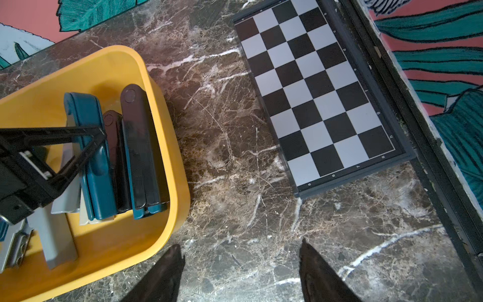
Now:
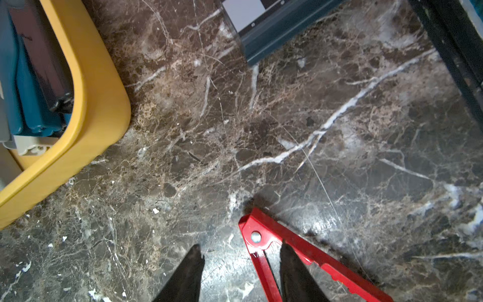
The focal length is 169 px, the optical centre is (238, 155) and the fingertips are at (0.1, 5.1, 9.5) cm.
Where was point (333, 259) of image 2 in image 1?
out of view
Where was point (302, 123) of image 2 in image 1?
[334, 256]
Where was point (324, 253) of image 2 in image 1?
out of view
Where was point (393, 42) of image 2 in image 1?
[410, 210]
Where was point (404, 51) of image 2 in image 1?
[418, 219]
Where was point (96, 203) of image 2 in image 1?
[133, 281]
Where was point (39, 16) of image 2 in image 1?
[150, 142]
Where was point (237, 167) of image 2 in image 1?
[273, 281]
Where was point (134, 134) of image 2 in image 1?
[185, 225]
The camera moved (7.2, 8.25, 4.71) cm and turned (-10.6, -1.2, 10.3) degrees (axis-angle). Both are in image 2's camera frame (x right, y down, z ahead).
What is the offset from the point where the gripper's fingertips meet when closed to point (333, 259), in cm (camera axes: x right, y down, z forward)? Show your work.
Match in image 1: out of view, so can't triangulate
Estimated depth ≈ 16.0 cm
Right of the camera ≈ 9.0 cm
Down from the camera ≈ 9.2 cm
Offset = (right, down, depth) − fingertips = (9.0, 9.2, 16.0) − (0.1, 5.1, 9.5) = (8.9, 4.1, 6.5) cm
Would closing now pinch that exact spot? no
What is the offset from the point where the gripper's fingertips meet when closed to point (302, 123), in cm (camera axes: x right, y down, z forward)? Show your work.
Match in image 1: (334, 256)
Lens distortion: small, but non-square pixels can throw off triangulation
Estimated depth ≈ 17.2 cm
Right of the camera ≈ 6.5 cm
Down from the camera ≈ -3.0 cm
Offset = (right, down, depth) − fingertips = (6.5, -3.0, 17.2) − (0.1, 5.1, 9.5) = (6.4, -8.1, 7.7) cm
Would closing now pinch that exact spot? no
